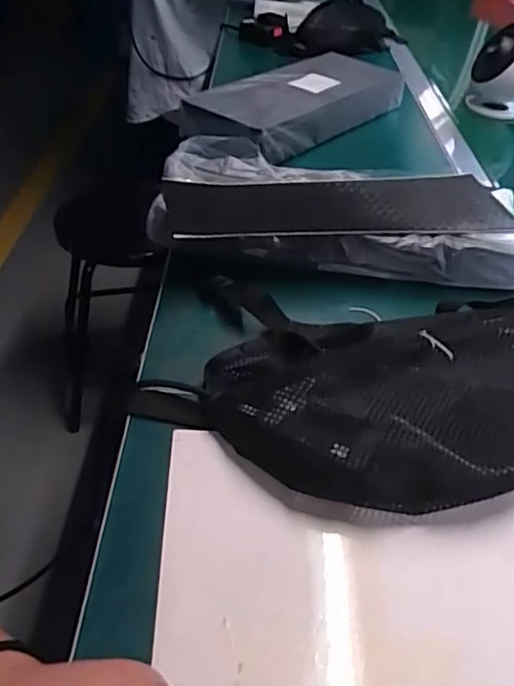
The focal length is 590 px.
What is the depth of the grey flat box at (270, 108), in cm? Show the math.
Opposite edges: (182, 137), (395, 71)
Physical size ≈ 31.5 cm
Size in pixels = √((395 - 182)² + (137 - 71)²) = 223 px
Depth = focal length · physical size / size in pixels = 590 · 31.5 / 223 = 83.3 cm
